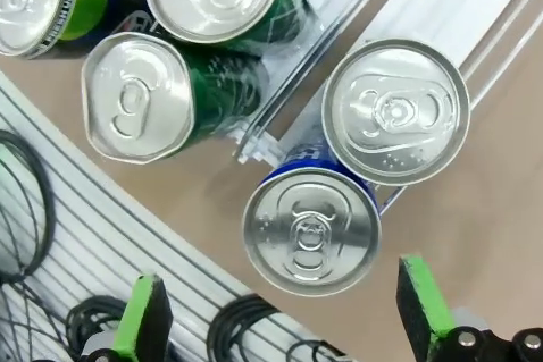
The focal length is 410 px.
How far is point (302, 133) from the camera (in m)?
0.274
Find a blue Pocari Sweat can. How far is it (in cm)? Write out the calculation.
Pixel: (311, 226)
Endpoints: (267, 175), (361, 279)
Span in the image = √((361 - 267)² + (279 - 175)²) = 140 px
Actual span ≈ 5.2 cm
Depth = focal length · actual span / span in the image = 410 · 5.2 / 140 = 15.2 cm
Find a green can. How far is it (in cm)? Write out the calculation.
Pixel: (160, 95)
Endpoints: (157, 159), (180, 45)
Span in the image = √((180 - 157)² + (159 - 45)²) = 116 px
Actual span ≈ 4.2 cm
Depth = focal length · actual span / span in the image = 410 · 4.2 / 116 = 14.8 cm
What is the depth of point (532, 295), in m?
0.299
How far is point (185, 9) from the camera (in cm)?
13.2
